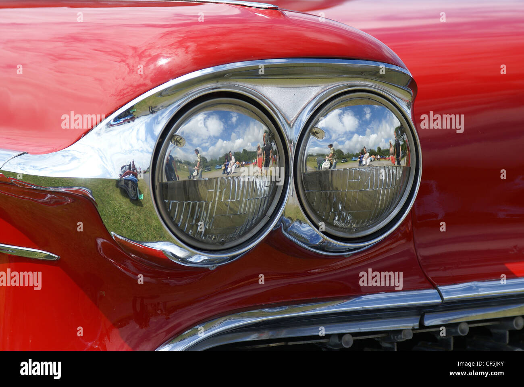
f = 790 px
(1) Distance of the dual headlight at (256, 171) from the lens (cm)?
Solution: 76.8 centimetres from the camera.
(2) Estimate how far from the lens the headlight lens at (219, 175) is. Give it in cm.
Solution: I'd say 74.3 centimetres.
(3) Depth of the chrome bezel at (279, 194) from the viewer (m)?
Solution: Looks like 0.796 metres.
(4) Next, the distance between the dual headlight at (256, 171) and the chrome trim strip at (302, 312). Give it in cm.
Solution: It's about 18.5 centimetres.
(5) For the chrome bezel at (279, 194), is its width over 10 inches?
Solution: nope
